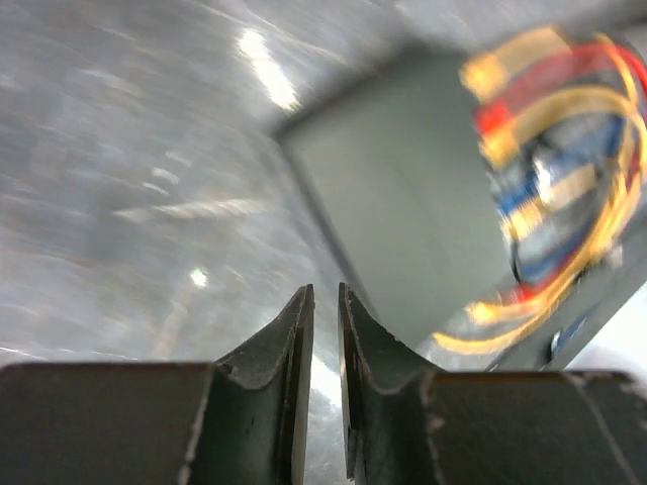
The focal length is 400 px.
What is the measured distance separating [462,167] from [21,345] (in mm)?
241

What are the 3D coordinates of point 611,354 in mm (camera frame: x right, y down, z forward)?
(358, 140, 498)

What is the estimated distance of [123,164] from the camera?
170 mm

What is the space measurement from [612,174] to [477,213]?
194 mm

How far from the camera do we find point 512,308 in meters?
0.34

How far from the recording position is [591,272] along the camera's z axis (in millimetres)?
399

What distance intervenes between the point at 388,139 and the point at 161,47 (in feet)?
0.36

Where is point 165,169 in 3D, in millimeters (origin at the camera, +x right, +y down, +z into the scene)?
(-74, -34, 179)

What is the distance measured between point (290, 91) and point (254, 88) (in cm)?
1.8

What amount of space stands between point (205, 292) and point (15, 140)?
10.5 cm

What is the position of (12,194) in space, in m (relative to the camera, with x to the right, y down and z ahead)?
(-0.126, -0.020, 0.156)

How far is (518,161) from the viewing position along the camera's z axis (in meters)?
0.28

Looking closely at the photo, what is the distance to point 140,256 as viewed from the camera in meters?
0.19

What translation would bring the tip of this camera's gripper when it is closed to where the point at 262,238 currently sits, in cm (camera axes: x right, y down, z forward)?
(-3.5, -2.1, 6.6)

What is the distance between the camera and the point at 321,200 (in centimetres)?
19.3

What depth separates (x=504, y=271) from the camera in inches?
11.25

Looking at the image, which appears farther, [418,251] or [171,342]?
[418,251]

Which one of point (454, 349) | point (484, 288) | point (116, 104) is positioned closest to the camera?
point (116, 104)

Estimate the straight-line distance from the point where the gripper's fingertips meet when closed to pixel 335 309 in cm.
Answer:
11.2

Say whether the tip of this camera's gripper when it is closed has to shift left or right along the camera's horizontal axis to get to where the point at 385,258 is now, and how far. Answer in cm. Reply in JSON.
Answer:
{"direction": "right", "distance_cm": 3.4}

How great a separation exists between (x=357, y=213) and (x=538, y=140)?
0.17 meters

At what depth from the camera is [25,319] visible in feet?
0.57

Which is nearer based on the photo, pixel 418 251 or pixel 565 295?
pixel 418 251

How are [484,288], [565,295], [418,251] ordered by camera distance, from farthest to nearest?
[565,295]
[484,288]
[418,251]

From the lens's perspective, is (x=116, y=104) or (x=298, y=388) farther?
(x=116, y=104)

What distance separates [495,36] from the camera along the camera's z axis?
23.7 centimetres

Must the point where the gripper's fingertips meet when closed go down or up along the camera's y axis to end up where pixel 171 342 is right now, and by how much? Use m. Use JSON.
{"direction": "down", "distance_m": 0.034}
